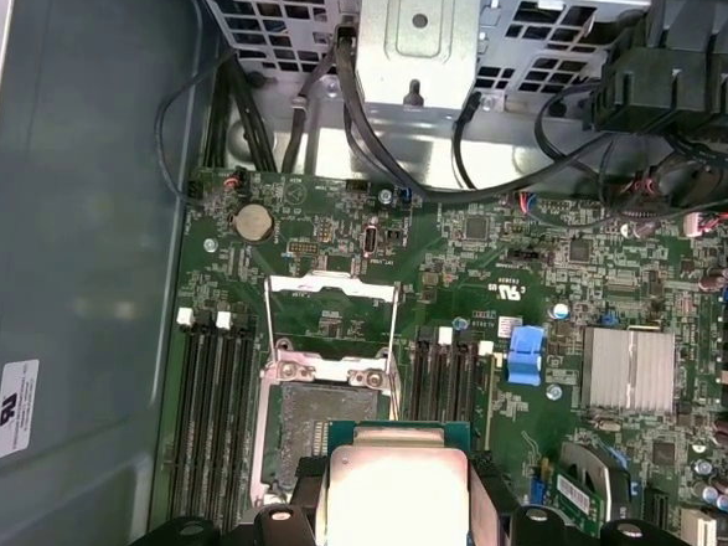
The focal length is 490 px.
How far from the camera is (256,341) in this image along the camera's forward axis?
0.27 m

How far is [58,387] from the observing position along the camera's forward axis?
0.588ft

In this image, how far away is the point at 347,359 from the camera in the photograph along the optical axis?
25.7 cm

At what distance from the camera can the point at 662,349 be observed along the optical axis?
0.26 meters

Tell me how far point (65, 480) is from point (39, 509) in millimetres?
15

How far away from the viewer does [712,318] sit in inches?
10.45

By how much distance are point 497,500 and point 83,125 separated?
0.585 feet

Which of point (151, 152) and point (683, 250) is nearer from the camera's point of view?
point (151, 152)

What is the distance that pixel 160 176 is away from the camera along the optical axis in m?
0.25

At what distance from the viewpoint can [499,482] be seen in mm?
129

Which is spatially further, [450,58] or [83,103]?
[450,58]

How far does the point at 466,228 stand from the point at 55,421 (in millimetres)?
210

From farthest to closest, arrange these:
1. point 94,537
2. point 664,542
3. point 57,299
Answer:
point 94,537 > point 57,299 > point 664,542

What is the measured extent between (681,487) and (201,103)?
13.46 inches

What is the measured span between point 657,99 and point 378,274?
0.499ft

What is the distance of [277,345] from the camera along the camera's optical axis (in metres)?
0.27

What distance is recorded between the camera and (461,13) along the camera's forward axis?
0.20 metres

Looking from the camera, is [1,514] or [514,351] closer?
[1,514]

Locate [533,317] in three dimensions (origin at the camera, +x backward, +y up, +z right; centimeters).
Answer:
(-26.8, -2.4, 9.3)

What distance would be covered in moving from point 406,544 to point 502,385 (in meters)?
0.14

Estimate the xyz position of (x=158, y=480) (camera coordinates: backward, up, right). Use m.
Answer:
(-0.262, -0.111, -0.110)

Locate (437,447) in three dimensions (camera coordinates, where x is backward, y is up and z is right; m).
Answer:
(-0.147, -0.052, 0.022)

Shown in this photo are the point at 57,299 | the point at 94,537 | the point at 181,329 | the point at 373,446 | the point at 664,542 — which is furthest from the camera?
the point at 181,329
